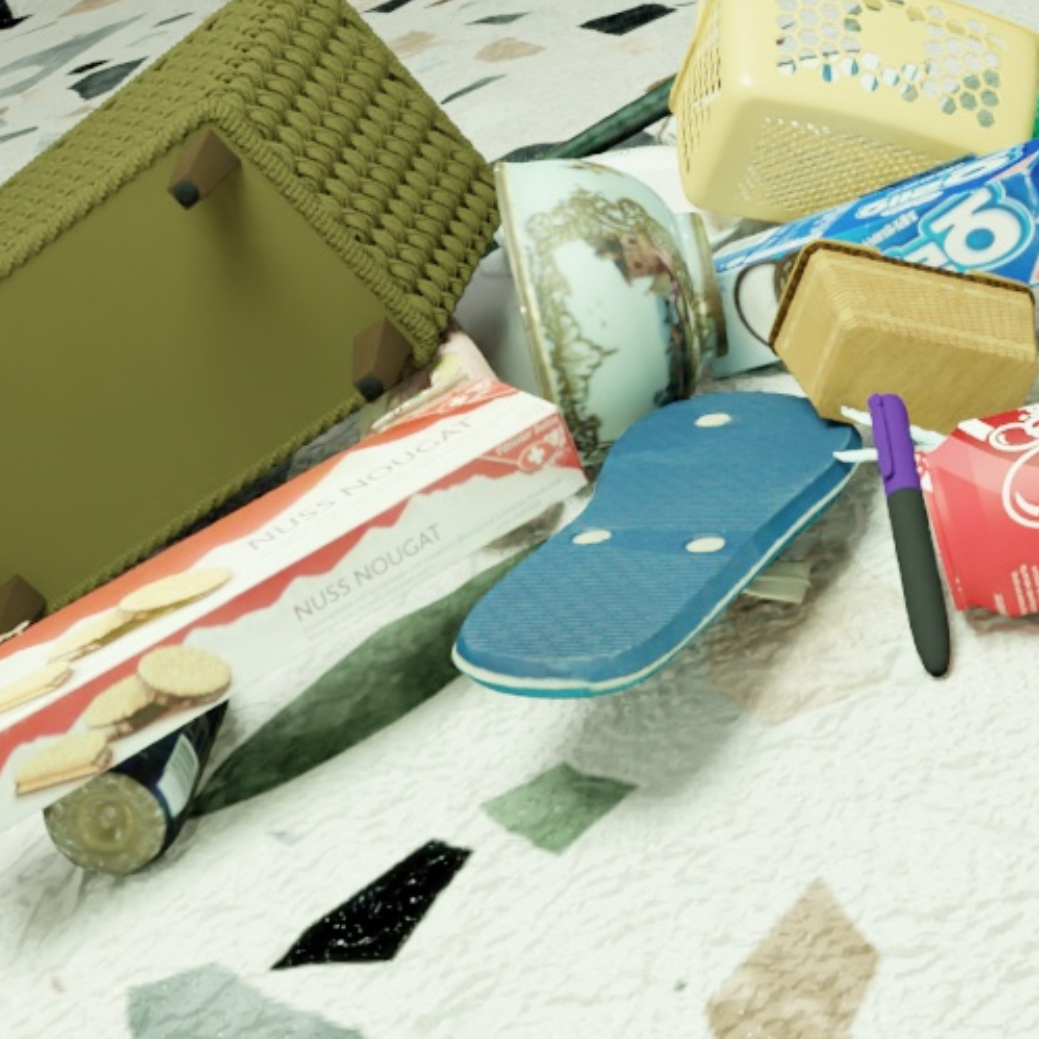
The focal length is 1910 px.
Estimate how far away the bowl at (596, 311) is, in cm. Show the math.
Edges: (538, 161), (594, 464)
Physical size ≈ 15.1 cm
Apparent size = √((594 - 538)² + (464 - 161)²) = 308 px
Distance = focal length × physical size / apparent size = 1910 × 15.1 / 308 = 93.6 cm
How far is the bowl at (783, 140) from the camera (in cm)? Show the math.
Edges: (686, 59), (924, 168)
Physical size ≈ 16.5 cm
Apparent size = √((924 - 686)² + (168 - 59)²) = 262 px
Distance = focal length × physical size / apparent size = 1910 × 16.5 / 262 = 120.3 cm
